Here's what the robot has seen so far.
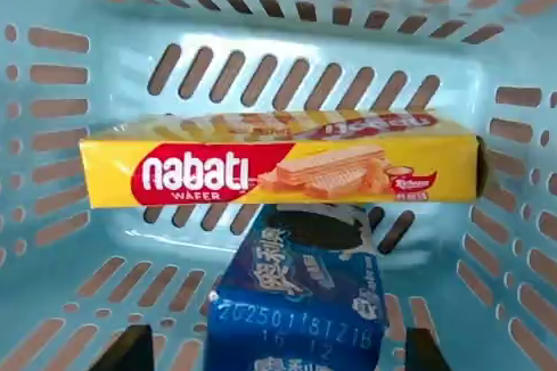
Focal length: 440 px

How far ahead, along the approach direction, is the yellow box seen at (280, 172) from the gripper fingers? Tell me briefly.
2.5 inches more.

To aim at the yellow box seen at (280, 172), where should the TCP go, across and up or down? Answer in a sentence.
Move 0.2 inches to the left and 2.1 inches up.

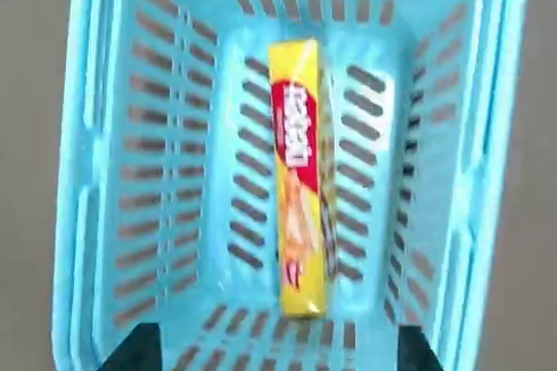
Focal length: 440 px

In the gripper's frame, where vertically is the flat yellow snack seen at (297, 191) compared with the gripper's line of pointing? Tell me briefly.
1.2 inches up in the wrist view.

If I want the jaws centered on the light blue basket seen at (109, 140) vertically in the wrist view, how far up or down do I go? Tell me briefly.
2.6 inches up.

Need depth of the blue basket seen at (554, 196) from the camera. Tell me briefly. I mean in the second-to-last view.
Estimated at 8.0 inches.

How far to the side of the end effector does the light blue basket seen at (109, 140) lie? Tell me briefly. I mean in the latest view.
Roughly 4.2 inches to the left.

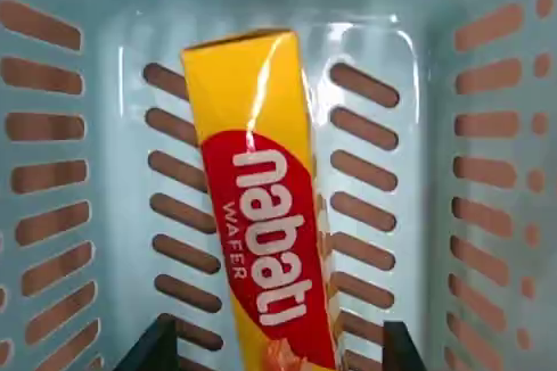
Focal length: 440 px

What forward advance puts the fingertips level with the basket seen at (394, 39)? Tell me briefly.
Approx. 3.3 inches.

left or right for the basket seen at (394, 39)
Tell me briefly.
Right, I think.

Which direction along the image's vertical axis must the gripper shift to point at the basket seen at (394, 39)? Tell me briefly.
Up, in the camera frame.

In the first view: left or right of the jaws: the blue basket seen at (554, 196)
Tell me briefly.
Easy: right.

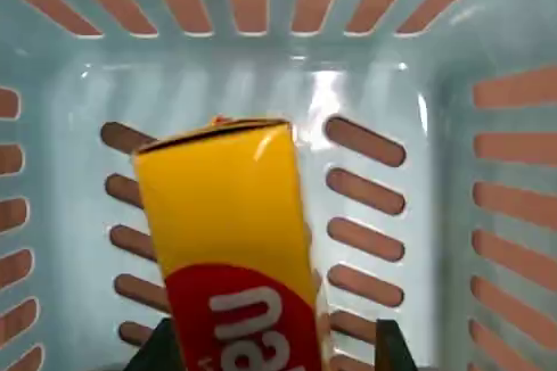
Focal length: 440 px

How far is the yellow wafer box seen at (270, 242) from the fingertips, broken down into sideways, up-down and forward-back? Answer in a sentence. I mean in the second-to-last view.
It's 0.1 inches to the left, 1.5 inches up and 0.7 inches back.

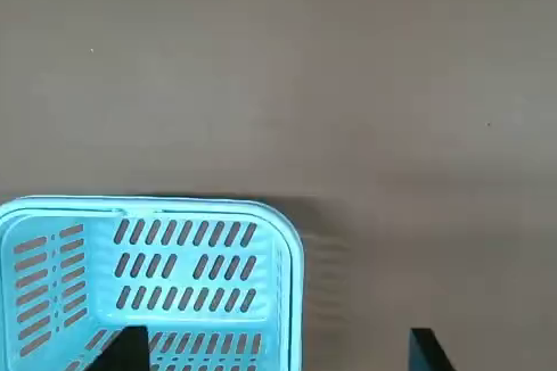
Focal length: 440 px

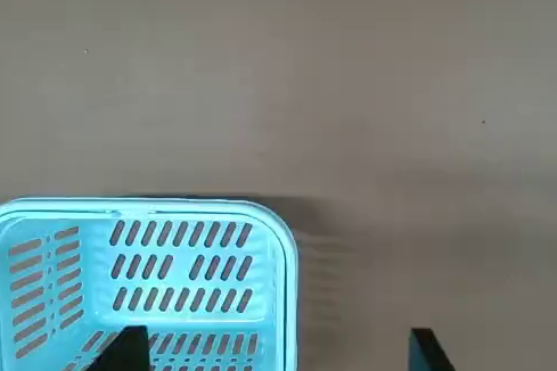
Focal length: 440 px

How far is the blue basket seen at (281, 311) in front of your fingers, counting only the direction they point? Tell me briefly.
Something like 10.6 inches.

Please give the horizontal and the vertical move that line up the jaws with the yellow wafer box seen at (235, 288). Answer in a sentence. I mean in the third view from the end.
Move 0.2 inches to the left and 1.4 inches up to align with the yellow wafer box seen at (235, 288).

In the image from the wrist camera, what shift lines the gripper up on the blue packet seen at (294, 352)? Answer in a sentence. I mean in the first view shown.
You'd go 0.2 inches to the right and 0.1 inches down.

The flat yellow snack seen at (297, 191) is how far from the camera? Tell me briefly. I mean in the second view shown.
12.3 inches or so.

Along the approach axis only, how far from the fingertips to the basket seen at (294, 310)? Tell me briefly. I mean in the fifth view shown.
Roughly 10.5 inches ahead of the tips.

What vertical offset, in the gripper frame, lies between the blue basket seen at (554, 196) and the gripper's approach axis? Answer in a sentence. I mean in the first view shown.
That's 1.7 inches up, gripper frame.

